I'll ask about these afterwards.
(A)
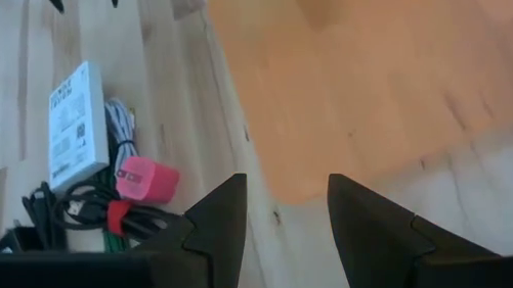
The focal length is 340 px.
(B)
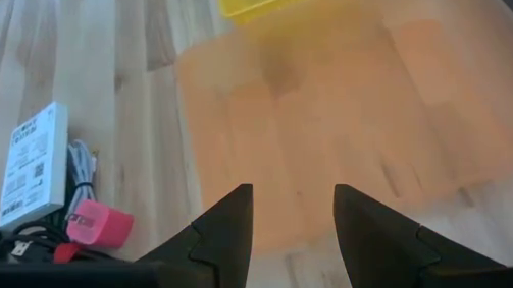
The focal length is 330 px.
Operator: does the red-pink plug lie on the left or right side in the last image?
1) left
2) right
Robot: 1
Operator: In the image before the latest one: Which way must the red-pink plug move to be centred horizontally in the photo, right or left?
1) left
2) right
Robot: 2
